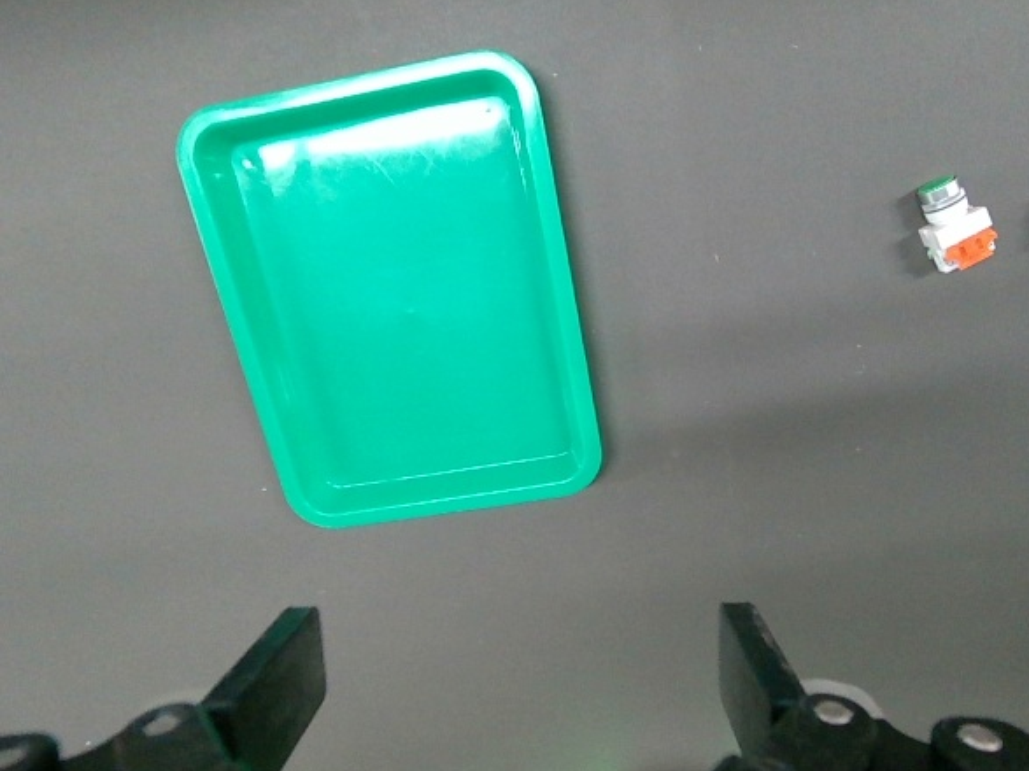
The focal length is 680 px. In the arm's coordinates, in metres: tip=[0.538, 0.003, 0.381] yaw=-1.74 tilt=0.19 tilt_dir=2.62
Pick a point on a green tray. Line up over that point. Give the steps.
Green tray: pixel (395, 298)
Where the gripper would land: (583, 349)
Gap right in the image ≈ -0.148 m
Gap up in the image ≈ 0.038 m
Image right, in the arm's axes = (cos(yaw), sin(yaw)) = (cos(-1.74), sin(-1.74)) = (-0.168, -0.986)
Image up, in the arm's axes = (-sin(yaw), cos(yaw)) = (0.986, -0.168)
Move = gap right × image right + gap up × image up = -0.148 × (-0.168, -0.986) + 0.038 × (0.986, -0.168) = (0.062, 0.140) m
Goal = tip + move = (0.538, 0.003) + (0.062, 0.140) = (0.600, 0.143) m
Distance to move = √(0.062² + 0.140²) = 0.153 m
Lined up already (within 0.02 m)? 0.153 ≥ 0.02, so no
